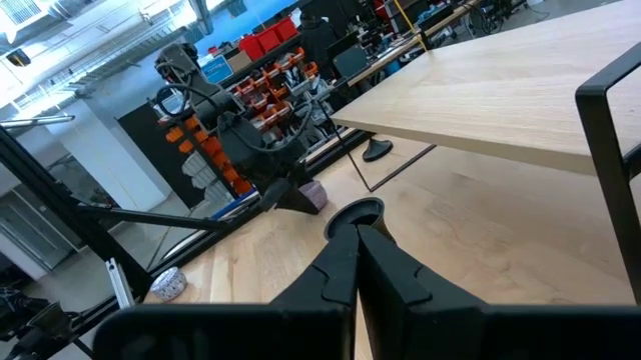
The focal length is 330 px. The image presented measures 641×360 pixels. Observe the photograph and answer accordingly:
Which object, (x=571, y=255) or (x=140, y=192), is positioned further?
(x=140, y=192)

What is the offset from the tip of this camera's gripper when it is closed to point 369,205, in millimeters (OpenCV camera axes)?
(13, -6, 56)

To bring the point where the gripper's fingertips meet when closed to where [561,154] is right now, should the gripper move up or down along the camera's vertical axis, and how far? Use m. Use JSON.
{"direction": "up", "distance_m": 0.031}

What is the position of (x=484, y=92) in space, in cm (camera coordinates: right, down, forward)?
(13.1, -7.2, 26.0)

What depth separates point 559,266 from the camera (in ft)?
0.876

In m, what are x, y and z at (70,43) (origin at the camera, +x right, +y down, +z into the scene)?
(-2.831, -1.554, 3.598)

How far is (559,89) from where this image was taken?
0.659 feet

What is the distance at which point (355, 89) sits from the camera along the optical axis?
2442mm

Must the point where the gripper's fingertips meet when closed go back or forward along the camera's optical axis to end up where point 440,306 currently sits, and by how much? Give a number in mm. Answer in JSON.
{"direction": "back", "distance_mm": 53}

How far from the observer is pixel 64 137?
4.130 meters

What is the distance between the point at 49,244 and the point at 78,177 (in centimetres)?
92.1

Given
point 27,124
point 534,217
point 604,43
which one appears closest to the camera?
point 604,43

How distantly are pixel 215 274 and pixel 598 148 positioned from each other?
24.00 inches

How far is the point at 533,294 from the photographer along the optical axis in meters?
0.259

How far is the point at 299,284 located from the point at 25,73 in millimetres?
4933

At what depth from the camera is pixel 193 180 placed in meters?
2.850

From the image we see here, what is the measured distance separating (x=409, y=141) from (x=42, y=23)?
433.7 cm

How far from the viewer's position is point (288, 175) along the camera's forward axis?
22.33 inches

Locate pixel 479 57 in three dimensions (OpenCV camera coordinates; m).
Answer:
(0.168, -0.133, 0.344)

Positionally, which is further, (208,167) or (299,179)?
(208,167)

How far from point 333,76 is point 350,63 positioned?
0.602 ft

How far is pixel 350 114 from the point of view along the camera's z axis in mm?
447

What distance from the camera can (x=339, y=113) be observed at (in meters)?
0.492

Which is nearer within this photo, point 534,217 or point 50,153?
point 534,217

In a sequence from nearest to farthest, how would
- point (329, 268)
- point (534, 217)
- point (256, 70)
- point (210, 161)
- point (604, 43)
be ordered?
point (329, 268) < point (604, 43) < point (534, 217) < point (256, 70) < point (210, 161)

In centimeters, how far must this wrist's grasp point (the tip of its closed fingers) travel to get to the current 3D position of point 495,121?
15.7

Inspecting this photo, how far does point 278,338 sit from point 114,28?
4.738m
